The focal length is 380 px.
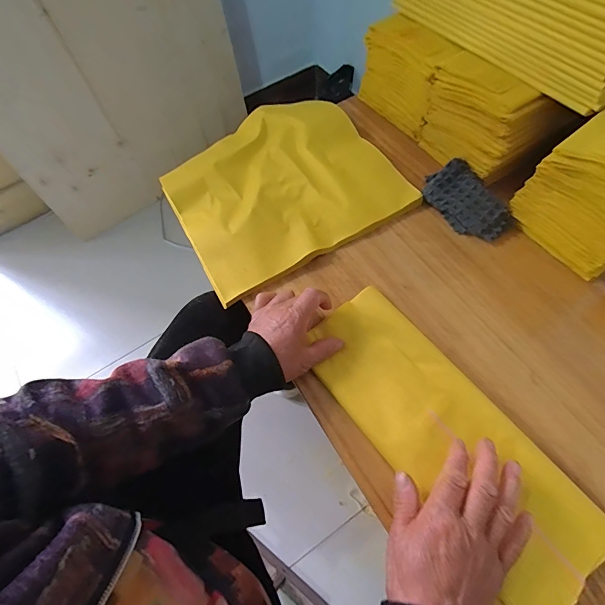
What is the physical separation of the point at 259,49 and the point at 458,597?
4.311 ft

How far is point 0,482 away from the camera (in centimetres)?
22.8

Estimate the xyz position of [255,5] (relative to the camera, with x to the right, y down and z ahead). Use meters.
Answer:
(-0.130, -0.823, 1.043)

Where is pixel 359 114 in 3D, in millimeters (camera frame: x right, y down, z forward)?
(92, -303, 604)

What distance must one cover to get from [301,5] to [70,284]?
3.630ft

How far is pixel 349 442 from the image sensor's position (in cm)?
38.4

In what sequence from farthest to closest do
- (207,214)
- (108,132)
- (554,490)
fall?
(108,132) > (207,214) > (554,490)

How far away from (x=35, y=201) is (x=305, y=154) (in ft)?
3.081

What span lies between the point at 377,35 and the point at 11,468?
0.614 metres

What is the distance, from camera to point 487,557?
28.4cm

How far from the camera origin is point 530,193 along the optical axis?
0.443 meters

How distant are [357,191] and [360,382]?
0.857 ft

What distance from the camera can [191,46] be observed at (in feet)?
3.008

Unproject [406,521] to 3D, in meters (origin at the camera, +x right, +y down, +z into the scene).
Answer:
(0.085, 0.180, 0.308)

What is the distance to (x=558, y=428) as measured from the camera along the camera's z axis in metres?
0.371

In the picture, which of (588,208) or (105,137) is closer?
(588,208)

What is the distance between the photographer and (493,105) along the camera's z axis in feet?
1.383

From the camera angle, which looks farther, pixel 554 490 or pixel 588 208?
pixel 588 208

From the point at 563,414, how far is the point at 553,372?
4.4 cm

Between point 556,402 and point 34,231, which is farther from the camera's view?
point 34,231

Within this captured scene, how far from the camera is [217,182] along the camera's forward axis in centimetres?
52.7

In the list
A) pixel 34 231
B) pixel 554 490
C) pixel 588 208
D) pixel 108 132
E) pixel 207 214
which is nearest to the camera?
pixel 554 490

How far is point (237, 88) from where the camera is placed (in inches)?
40.35
